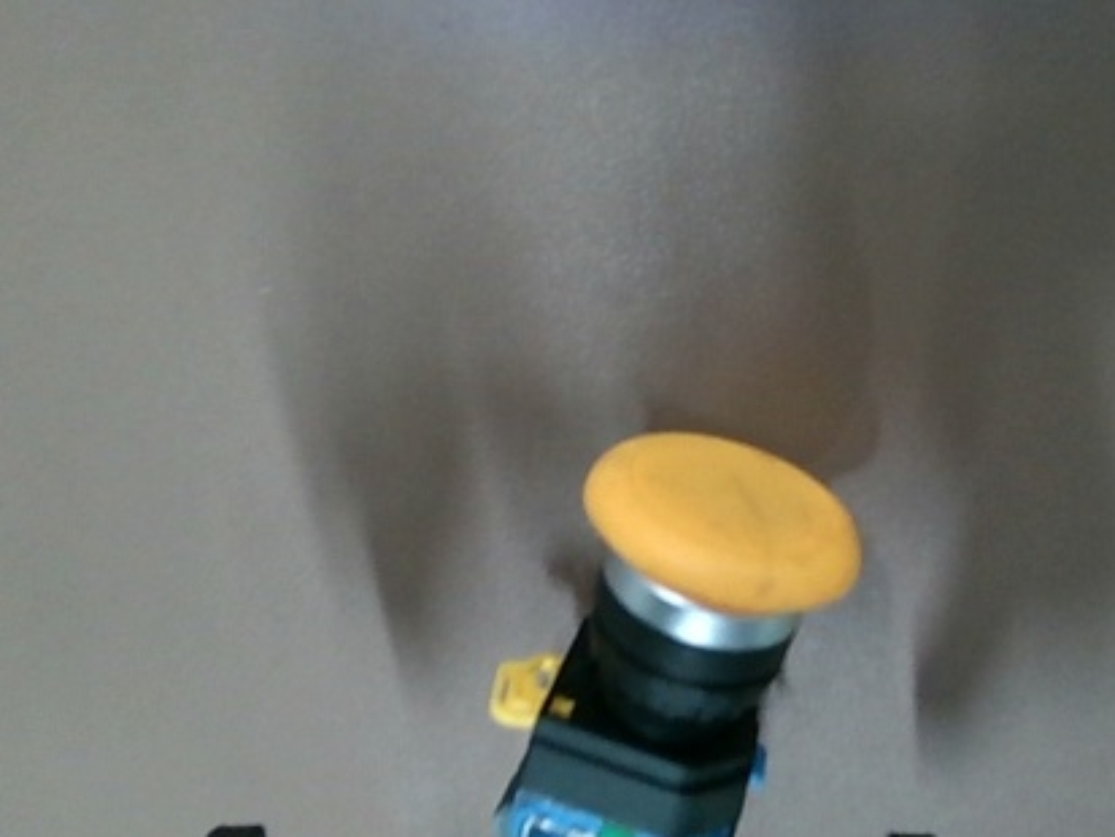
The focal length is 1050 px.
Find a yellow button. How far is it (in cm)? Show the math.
Position in the image: (716, 519)
Edge pixels: (601, 462), (850, 587)
Size in the image = sqrt((850 - 601)^2 + (587 - 462)^2) = 279 px
Real size ≈ 3.7 cm
Depth = focal length * real size / size in the image = 1050 * 3.7 / 279 = 13.9 cm
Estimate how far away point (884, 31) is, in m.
0.138
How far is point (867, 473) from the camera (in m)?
0.160
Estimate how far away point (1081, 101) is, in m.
0.136
